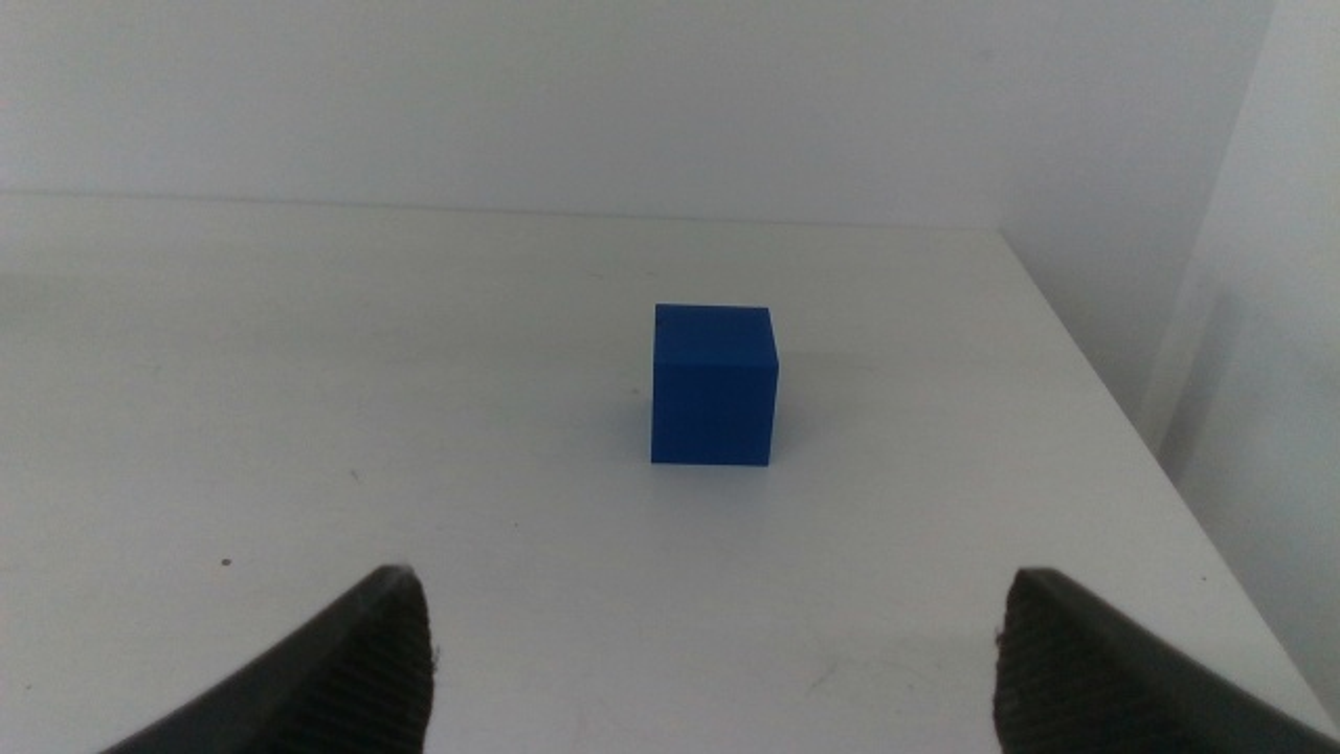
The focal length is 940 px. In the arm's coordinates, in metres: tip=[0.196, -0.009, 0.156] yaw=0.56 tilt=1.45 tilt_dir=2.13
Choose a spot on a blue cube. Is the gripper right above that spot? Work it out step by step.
Blue cube: pixel (715, 386)
Spot straight below the gripper: below the image
Error right in the image ≈ 0.014 m
Error up in the image ≈ 0.247 m
Image right, in the arm's axes = (cos(yaw), sin(yaw)) = (cos(0.56), sin(0.56)) = (0.847, 0.531)
Image up, in the arm's axes = (-sin(yaw), cos(yaw)) = (-0.531, 0.847)
Move = error right × image right + error up × image up = 0.014 × (0.847, 0.531) + 0.247 × (-0.531, 0.847) = (-0.119, 0.217) m
Target = tip + move = (0.196, -0.009) + (-0.119, 0.217) = (0.077, 0.208) m
Distance to move = √((-0.119)² + 0.217²) = 0.247 m
Lined up (within 0.02 m)? 0.247 ≥ 0.02, so no
